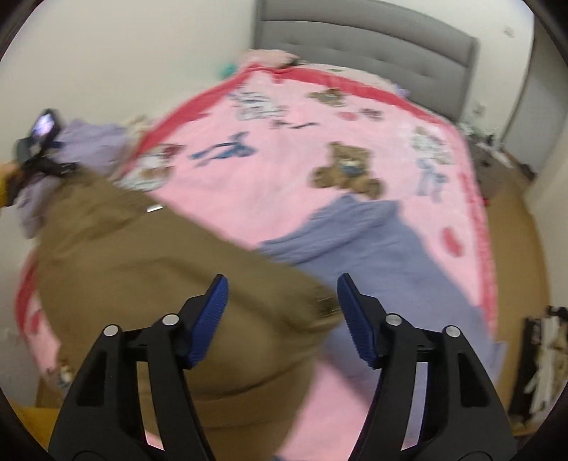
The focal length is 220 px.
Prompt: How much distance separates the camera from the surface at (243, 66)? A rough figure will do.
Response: 101 cm

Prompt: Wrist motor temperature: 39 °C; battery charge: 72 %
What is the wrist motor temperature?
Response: 39 °C

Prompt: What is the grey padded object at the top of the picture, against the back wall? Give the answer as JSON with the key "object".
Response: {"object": "headboard"}

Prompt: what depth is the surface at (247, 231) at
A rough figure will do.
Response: 43 cm

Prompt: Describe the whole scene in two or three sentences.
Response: A bed with a grey padded headboard stands in a light-walled bedroom, covered with a pink, red-edged blanket. Brown and blue-grey garments or cloths are spread over it. Dark gripper fingers reach in from the bottom of the view, and part of another dark device shows at the left edge.

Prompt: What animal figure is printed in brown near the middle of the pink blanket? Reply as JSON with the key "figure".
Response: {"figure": "teddy bear"}

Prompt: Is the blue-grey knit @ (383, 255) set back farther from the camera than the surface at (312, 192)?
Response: no

